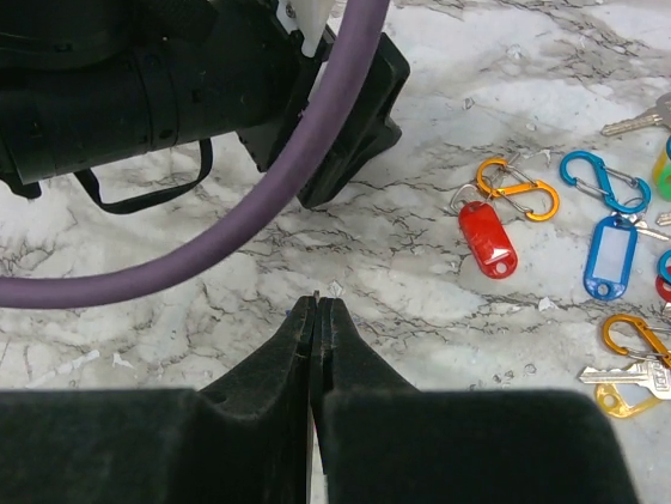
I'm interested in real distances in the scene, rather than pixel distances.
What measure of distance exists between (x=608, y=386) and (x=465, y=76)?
20.3 centimetres

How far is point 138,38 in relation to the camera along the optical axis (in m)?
0.165

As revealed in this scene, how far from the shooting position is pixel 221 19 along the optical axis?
0.618 ft

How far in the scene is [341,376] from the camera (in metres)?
0.083

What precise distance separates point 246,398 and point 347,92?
0.067 metres

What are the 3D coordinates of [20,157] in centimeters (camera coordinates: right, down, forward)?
(-10.8, -3.2, 16.0)

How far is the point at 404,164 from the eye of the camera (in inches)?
11.83

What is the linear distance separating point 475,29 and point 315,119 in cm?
25.2

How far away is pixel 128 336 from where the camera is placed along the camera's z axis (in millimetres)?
323

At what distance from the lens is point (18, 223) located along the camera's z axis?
1.194 feet

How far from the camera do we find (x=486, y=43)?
0.995 ft

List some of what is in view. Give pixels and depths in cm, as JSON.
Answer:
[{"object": "yellow-headed key", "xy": [627, 378], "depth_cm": 24.6}, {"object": "red tag", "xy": [488, 240], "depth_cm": 27.6}, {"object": "silver key", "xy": [659, 111], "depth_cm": 26.8}, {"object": "orange clip", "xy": [519, 187], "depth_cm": 27.4}, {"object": "blue tag", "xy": [609, 257], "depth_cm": 26.0}]

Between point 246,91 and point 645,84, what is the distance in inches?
9.37

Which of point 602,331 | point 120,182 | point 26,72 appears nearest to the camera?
point 26,72

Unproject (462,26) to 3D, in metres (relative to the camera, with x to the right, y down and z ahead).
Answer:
(0.084, -0.150, 0.309)

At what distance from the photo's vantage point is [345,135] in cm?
21.1

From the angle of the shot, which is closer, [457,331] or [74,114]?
[74,114]

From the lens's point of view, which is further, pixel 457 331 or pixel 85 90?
pixel 457 331
